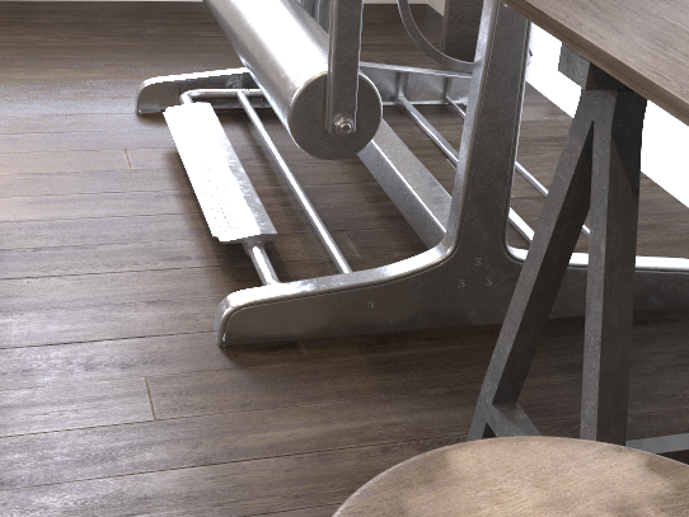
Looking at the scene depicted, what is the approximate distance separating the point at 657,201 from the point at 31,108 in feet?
4.62

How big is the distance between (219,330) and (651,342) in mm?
705

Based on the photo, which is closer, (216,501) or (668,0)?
(668,0)

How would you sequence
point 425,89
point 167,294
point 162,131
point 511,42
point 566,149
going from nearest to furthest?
point 566,149, point 511,42, point 167,294, point 162,131, point 425,89

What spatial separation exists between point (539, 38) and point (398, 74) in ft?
1.48

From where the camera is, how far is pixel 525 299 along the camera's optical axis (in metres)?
1.20

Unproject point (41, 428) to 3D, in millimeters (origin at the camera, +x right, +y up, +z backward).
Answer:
(-405, -228, -1514)

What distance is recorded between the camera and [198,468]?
1.46 meters

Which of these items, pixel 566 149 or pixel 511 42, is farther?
pixel 511 42

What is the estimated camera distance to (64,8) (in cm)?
334

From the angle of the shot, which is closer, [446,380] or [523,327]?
[523,327]

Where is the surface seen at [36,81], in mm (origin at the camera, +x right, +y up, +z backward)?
(-745, 427, -2740)

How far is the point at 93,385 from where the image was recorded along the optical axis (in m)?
1.61

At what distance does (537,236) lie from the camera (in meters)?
1.16

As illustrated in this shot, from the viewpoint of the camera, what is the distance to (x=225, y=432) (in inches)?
60.5

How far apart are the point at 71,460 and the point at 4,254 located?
60cm

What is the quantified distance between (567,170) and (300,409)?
0.65 m

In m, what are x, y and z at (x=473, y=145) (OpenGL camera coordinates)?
(0.19, 0.17, -1.69)

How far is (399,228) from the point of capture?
2.16m

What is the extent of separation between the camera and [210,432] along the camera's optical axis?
153 centimetres

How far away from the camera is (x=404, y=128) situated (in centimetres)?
265

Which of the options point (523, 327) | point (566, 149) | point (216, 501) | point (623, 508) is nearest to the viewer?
point (623, 508)

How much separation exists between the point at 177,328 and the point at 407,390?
1.25ft
